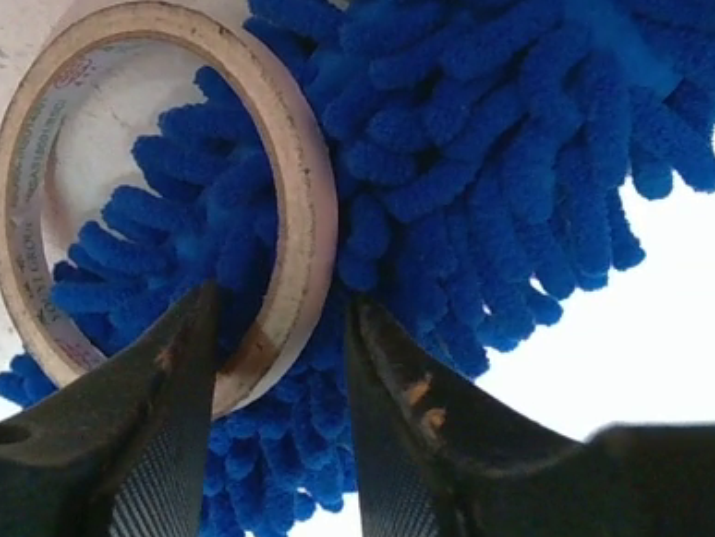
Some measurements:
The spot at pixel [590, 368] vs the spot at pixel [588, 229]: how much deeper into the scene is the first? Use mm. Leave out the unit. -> 41
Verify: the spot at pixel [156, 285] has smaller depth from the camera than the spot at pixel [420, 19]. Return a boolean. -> False
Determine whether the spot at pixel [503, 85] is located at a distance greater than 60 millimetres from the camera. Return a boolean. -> True
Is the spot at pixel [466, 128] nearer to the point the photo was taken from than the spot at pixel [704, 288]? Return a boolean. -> True
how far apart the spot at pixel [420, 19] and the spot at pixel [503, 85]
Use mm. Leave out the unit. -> 19
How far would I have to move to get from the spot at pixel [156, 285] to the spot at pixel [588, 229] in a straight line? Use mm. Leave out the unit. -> 91
